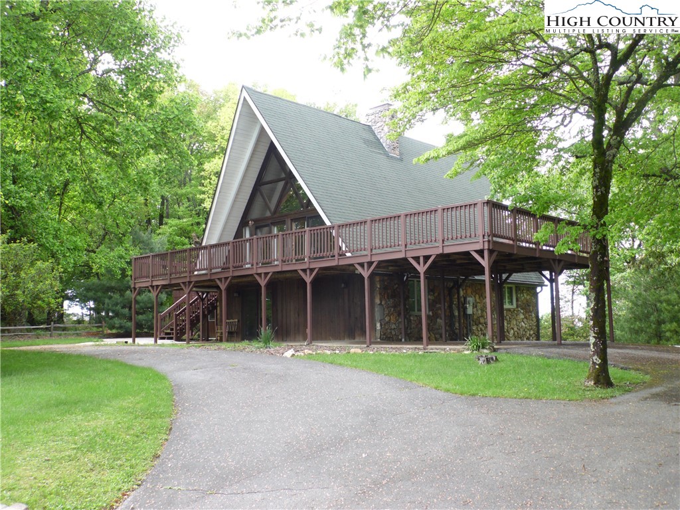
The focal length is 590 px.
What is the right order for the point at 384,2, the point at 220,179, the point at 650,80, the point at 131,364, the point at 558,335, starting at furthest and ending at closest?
the point at 220,179
the point at 558,335
the point at 131,364
the point at 650,80
the point at 384,2

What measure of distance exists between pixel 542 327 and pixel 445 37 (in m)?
25.6

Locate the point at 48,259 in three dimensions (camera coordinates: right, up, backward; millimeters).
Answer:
(-13512, -200, -27312)

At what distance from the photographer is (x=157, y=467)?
6367mm

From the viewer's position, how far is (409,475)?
5812 millimetres

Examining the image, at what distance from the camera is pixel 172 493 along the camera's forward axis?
223 inches

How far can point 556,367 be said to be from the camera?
11.7m

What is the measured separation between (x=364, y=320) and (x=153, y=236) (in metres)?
19.2

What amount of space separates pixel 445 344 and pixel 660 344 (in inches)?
291

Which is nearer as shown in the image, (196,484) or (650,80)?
(196,484)

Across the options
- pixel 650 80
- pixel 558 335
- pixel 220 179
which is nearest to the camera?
pixel 650 80

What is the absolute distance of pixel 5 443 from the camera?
22.1 feet

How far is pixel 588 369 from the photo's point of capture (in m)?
10.9

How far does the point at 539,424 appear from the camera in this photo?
7.44m

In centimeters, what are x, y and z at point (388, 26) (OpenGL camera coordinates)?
(70, 326, -844)

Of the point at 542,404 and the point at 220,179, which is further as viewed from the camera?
the point at 220,179

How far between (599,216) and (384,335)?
33.8ft

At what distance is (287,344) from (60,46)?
1022cm

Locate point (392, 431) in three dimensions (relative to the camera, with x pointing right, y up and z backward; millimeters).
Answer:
(653, -2210, -7395)

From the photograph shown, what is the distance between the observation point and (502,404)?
341 inches

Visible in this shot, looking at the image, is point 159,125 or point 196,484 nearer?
point 196,484

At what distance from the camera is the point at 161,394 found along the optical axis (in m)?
9.84

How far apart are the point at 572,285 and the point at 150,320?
2342cm
